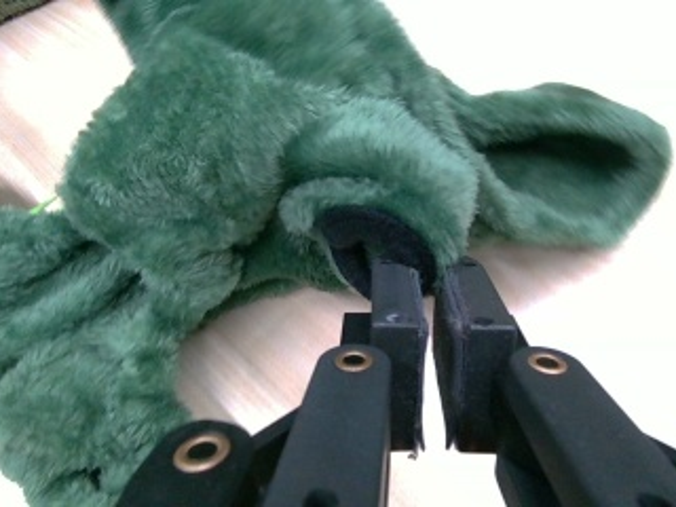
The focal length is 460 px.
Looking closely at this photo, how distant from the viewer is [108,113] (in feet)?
0.365

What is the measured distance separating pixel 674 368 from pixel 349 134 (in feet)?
0.479

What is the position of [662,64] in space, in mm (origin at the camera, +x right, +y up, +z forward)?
(175, 102, 232)

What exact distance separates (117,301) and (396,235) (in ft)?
0.369

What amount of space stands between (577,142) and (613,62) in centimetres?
12.3

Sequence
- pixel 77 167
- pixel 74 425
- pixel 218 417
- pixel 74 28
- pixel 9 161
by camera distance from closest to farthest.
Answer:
pixel 77 167
pixel 74 425
pixel 218 417
pixel 9 161
pixel 74 28

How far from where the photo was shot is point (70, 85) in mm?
263

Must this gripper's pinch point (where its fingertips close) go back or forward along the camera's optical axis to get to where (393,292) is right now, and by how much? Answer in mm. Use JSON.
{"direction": "back", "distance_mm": 28}

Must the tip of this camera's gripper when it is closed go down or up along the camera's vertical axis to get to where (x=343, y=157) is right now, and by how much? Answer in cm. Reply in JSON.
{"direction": "up", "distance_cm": 2.7}

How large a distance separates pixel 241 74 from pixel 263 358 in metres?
0.103

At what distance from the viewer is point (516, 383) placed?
0.208 feet

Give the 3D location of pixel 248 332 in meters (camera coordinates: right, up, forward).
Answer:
(-0.034, -0.030, 0.178)

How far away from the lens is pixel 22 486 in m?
0.142

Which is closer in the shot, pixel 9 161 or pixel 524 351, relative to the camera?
pixel 524 351

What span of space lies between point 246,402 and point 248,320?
31 millimetres

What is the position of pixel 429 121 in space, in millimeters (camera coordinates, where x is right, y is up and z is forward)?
(24, 34, 116)

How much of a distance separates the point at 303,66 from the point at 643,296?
152mm

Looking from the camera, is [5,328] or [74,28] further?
[74,28]

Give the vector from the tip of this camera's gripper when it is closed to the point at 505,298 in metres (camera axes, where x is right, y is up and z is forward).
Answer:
(0.047, -0.011, 0.062)

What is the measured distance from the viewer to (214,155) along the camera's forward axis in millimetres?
108

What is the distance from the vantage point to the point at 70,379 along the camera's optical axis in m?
0.144

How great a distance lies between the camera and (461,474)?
14.5cm

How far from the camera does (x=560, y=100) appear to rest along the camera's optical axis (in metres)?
0.144

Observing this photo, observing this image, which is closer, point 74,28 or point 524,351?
point 524,351

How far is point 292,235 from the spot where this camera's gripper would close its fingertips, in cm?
3.9

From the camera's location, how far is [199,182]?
111 mm

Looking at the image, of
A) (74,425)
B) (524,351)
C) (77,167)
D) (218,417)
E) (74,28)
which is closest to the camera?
(524,351)
